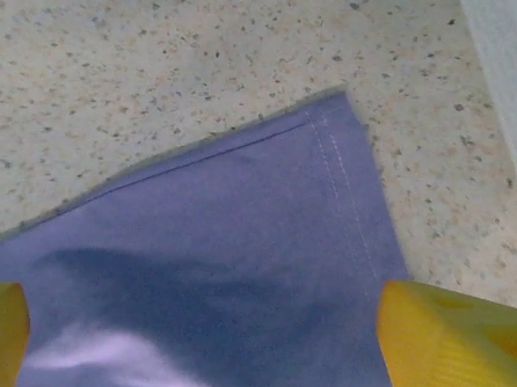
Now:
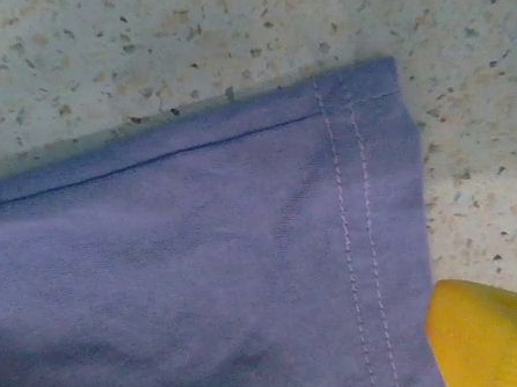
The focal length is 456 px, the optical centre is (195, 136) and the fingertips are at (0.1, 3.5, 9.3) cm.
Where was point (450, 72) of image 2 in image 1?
[377, 96]
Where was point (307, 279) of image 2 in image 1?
[314, 218]
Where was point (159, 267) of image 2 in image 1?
[229, 214]
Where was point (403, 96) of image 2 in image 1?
[354, 111]
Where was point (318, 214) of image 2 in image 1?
[316, 178]
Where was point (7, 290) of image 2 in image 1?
[148, 231]
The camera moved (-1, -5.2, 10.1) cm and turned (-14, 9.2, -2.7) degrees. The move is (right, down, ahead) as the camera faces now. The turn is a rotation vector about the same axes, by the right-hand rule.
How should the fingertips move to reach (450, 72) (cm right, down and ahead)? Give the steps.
Match in image 1: (377, 96)
Lens distortion: small
With the camera's turn undone = (377, 96) rotated by (14, -9.2, 2.7) degrees = (307, -9)
Parallax in x = 307 − 450 = -143 px
Pixels from centre = 307 − 195 = 112 px
Depth = (focal length × move right − pixels from centre × move ahead) / parallax = (456 × (-1) − 112 × 10.1) / (-143) = (-456 − 1131.2) / (-143) = -1587.2 / (-143) = 11.1 cm
Right of the camera = (x − centre x) × depth / focal length = (450 − 195) × 11.1 / 456 = 6.2 cm
Down from the camera = (y − centre y) × depth / focal length = (72 − 136) × 11.1 / 456 = -1.6 cm
From the fingertips = (right, down, depth) − fingertips = (6.2, -1.6, 11.1) − (0.1, 3.5, 9.3) = (6.1, -5.1, 1.8) cm
Would the fingertips close on that exact spot? no
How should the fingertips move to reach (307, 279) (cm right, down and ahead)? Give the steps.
Match in image 1: (314, 218)
Lens distortion: small
With the camera's turn undone = (314, 218) rotated by (14, -9.2, 2.7) degrees = (236, 108)
Parallax in y = 108 − 279 = -171 px
Pixels from centre = 108 − 136 = -28 px
Depth = (focal length × move down − pixels from centre × move ahead) / parallax = (456 × (-5.2) − (-28) × 10.1) / (-171) = (-2371.2 − (-282.8)) / (-171) = -2088.4 / (-171) = 12.2 cm
Right of the camera = (x − centre x) × depth / focal length = (307 − 195) × 12.2 / 456 = 3.0 cm
Down from the camera = (y − centre y) × depth / focal length = (279 − 136) × 12.2 / 456 = 3.8 cm
From the fingertips = (right, down, depth) − fingertips = (3.0, 3.8, 12.2) − (0.1, 3.5, 9.3) = (2.9, 0.3, 2.9) cm
Would the fingertips close on that exact spot? no
